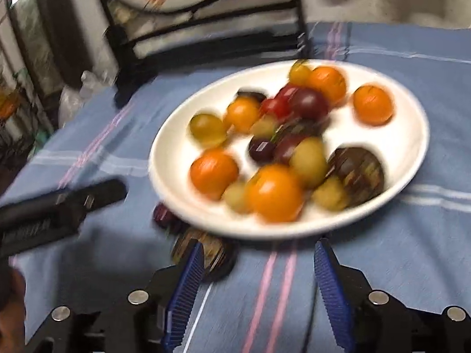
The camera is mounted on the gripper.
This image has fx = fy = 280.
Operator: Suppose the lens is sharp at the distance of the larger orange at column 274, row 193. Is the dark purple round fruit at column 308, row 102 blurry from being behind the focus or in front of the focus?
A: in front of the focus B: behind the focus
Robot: B
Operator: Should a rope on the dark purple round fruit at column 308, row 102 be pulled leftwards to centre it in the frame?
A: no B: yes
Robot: B
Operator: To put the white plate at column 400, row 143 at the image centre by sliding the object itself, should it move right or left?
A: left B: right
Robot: A
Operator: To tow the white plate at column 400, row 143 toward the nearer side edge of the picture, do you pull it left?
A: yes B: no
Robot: B
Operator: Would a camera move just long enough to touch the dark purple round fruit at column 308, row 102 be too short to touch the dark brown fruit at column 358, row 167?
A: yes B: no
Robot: B
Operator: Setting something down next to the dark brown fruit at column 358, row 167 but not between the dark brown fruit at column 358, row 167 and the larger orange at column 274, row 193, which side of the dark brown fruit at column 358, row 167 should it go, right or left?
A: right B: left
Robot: A
